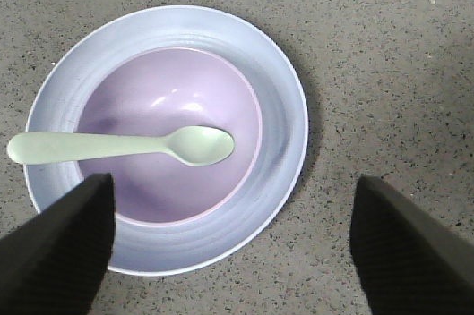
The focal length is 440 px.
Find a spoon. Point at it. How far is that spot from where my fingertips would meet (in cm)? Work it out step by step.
Where the fingertips would meet: at (236, 207), depth ≈ 12.0 cm
Spoon: at (198, 146), depth ≈ 34.1 cm
Ahead = object depth - fingertip depth = 34.1 - 12.0 = 22.1 cm
Right of the fingertips ≈ -2.9 cm
Down from the fingertips ≈ 0.8 cm
Total distance = √(ahead² + right² + down²) = √(22.1² + (-2.9)² + 0.8²) = 22.3 cm
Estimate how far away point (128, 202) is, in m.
0.309
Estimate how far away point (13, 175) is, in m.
0.361
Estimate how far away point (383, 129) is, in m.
0.354
